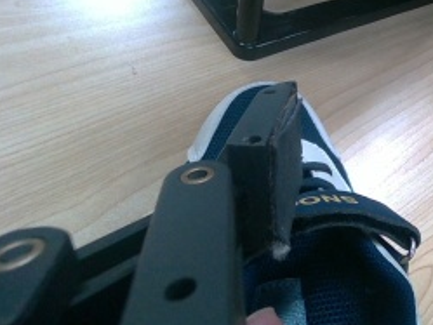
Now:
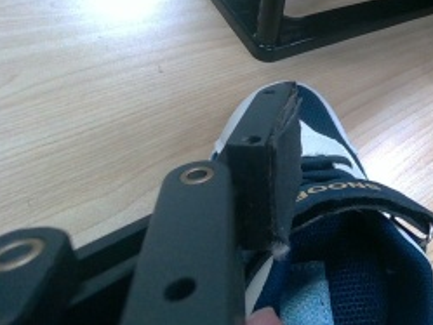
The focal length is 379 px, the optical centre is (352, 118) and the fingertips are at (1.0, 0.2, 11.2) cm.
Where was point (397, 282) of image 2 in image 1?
[377, 301]
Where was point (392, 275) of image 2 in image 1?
[371, 294]
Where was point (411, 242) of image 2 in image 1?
[390, 261]
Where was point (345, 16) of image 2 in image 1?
[330, 10]
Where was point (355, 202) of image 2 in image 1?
[328, 219]
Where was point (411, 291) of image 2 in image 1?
[392, 310]
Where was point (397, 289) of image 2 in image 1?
[377, 308]
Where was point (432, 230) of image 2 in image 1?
[414, 245]
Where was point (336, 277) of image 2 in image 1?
[313, 295]
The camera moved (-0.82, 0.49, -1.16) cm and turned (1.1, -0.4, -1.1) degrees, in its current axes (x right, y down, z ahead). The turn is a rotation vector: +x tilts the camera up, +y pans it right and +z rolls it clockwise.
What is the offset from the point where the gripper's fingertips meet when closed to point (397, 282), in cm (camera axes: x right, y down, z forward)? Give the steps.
Same point in image 1: (377, 301)
Lens distortion: small
With the camera's turn undone = (377, 301) rotated by (-1.1, 0.4, 1.1) degrees = (376, 311)
Parallax in y = 311 - 282 = 29 px
Pixels from centre = 311 - 118 = 193 px
Depth = (focal length · move down - pixels from centre · move ahead) / parallax = (379 · 0.49 - 193 · (-1.16)) / 29 = (185.71 - (-223.88)) / 29 = 409.59 / 29 = 14.1 cm
Right of the camera = (x - centre x) · depth / focal length = (397 - 352) · 14.1 / 379 = 1.7 cm
Down from the camera = (y - centre y) · depth / focal length = (282 - 118) · 14.1 / 379 = 6.1 cm
From the fingertips = (right, down, depth) - fingertips = (1.7, 6.1, 14.1) - (1.0, 0.2, 11.2) = (0.7, 5.9, 2.9) cm
Between the fingers? no
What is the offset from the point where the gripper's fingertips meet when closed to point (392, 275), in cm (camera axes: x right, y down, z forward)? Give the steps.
Same point in image 1: (371, 294)
Lens distortion: small
With the camera's turn undone = (371, 294) rotated by (-1.1, 0.4, 1.1) degrees = (370, 303)
Parallax in y = 303 - 275 = 28 px
Pixels from centre = 303 - 118 = 185 px
Depth = (focal length · move down - pixels from centre · move ahead) / parallax = (379 · 0.49 - 185 · (-1.16)) / 28 = (185.71 - (-214.6)) / 28 = 400.31 / 28 = 14.3 cm
Right of the camera = (x - centre x) · depth / focal length = (392 - 352) · 14.3 / 379 = 1.5 cm
Down from the camera = (y - centre y) · depth / focal length = (275 - 118) · 14.3 / 379 = 5.9 cm
From the fingertips = (right, down, depth) - fingertips = (1.5, 5.9, 14.3) - (1.0, 0.2, 11.2) = (0.5, 5.7, 3.1) cm
Between the fingers? no
